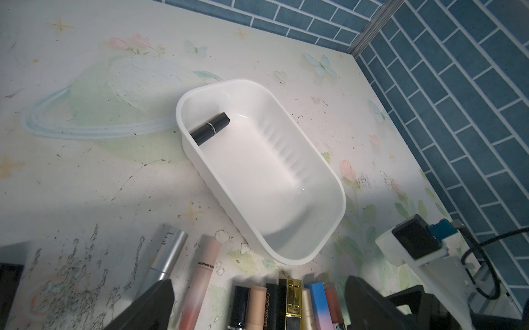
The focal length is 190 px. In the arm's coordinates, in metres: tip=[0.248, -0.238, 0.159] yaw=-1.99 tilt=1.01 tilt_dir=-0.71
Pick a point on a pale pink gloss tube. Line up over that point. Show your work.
Pale pink gloss tube: at (195, 296)
Spot straight below the gripper: (206, 280)
Error right in the picture ≈ -0.009 m
Error up in the picture ≈ -0.014 m
Picture right, in the arm's axes = (cos(yaw), sin(yaw)) = (cos(-1.99), sin(-1.99)) = (-0.407, -0.913)
Picture up, in the arm's axes = (-sin(yaw), cos(yaw)) = (0.913, -0.407)
Move = error right × picture right + error up × picture up = -0.009 × (-0.407, -0.913) + (-0.014) × (0.913, -0.407) = (-0.009, 0.014) m
New position = tip + move = (0.248, -0.238) + (-0.009, 0.014) = (0.239, -0.224) m
Distance to move = √((-0.009)² + 0.014²) = 0.017 m
Already lined up (within 0.02 m)? 0.017 < 0.02, so yes
